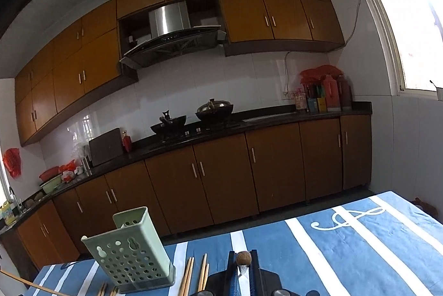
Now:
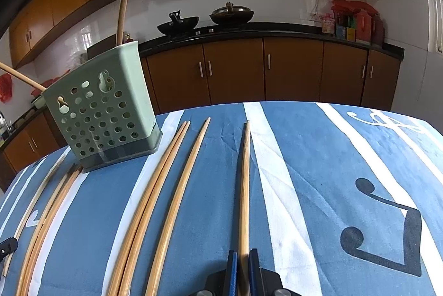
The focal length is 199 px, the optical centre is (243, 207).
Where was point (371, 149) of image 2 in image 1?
[324, 259]
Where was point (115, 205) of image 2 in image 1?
out of view
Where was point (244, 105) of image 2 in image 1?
[231, 235]
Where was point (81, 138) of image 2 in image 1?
[118, 273]
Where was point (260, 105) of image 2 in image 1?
[242, 234]
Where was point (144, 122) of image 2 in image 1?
[163, 267]
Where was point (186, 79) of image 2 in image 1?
[183, 180]
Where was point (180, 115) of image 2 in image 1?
[185, 248]
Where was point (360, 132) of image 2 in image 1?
[318, 244]
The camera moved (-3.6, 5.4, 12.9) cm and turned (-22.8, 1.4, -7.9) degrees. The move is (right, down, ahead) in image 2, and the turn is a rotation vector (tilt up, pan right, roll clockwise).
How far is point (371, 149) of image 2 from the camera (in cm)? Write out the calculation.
Same point in image 1: (324, 259)
Lens distortion: too large to triangulate
Depth ≈ 21.3 cm
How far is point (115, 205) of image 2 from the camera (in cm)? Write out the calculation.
Same point in image 1: out of view, so can't triangulate
Depth ≈ 17.0 cm
